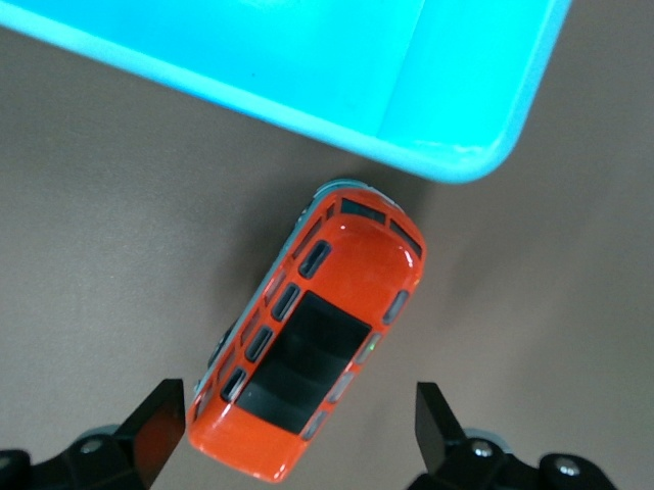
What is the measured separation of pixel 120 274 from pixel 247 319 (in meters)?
0.07

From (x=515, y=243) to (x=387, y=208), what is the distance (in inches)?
3.38

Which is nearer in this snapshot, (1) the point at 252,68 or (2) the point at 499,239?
(1) the point at 252,68

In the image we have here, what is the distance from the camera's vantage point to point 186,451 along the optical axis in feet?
0.66

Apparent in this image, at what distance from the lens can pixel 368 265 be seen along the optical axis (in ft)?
0.46

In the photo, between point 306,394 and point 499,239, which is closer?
point 306,394

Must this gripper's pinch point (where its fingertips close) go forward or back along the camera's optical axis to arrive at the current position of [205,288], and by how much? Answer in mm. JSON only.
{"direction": "forward", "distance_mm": 23}

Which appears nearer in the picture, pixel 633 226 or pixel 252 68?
pixel 252 68

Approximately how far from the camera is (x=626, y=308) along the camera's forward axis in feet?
0.69

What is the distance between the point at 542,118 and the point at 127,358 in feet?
0.75

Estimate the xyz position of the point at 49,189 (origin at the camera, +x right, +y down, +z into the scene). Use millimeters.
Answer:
(-123, -25, 171)

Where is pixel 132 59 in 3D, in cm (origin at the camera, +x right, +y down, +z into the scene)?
(-3.9, -3.7, 7.8)

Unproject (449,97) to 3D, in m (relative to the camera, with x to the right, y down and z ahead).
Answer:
(0.035, -0.043, 0.114)

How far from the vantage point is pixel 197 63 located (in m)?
0.17

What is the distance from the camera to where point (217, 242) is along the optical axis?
0.18 metres

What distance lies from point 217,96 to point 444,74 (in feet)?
0.26

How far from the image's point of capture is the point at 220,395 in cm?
14.6

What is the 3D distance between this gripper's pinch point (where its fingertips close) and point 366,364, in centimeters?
4.8

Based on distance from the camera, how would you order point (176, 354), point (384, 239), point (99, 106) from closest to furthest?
point (384, 239) → point (99, 106) → point (176, 354)

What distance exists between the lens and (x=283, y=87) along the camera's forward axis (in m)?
0.17

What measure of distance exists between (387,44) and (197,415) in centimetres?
17.4

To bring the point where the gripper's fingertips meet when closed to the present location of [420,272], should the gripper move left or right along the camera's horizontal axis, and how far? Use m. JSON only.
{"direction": "right", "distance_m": 0.045}

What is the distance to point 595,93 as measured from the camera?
0.613ft

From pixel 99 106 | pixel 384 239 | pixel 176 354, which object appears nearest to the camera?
pixel 384 239

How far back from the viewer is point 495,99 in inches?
3.48

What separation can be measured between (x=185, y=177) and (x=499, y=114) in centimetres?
13.6

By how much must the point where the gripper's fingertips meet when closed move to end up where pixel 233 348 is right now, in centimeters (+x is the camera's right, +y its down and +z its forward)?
(-2.6, -2.0, -1.2)
